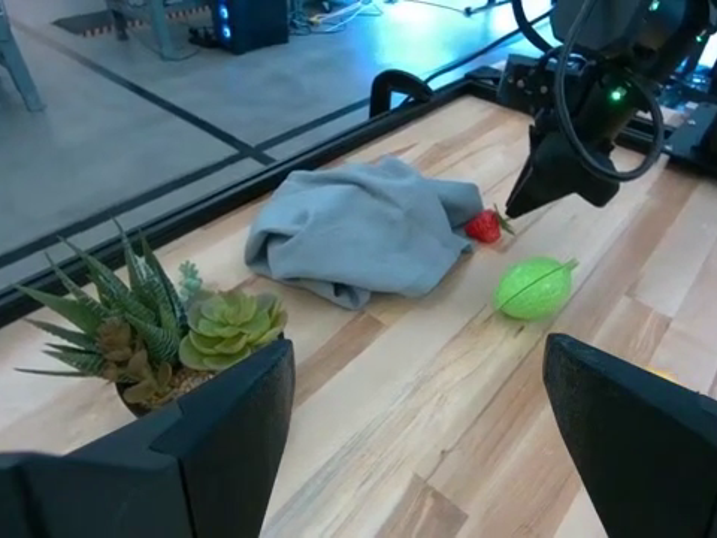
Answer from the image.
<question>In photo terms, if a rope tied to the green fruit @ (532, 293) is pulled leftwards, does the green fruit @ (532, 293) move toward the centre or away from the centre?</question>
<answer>toward the centre</answer>
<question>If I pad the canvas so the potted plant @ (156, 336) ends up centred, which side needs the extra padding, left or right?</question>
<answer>left</answer>
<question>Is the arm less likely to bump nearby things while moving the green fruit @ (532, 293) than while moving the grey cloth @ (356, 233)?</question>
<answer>yes</answer>
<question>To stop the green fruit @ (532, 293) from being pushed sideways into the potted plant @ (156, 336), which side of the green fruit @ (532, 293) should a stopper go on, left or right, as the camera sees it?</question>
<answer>left</answer>
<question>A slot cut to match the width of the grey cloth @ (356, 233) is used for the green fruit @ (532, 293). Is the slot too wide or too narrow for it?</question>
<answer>too wide</answer>
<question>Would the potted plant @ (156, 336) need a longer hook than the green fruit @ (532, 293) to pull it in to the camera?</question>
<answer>no</answer>
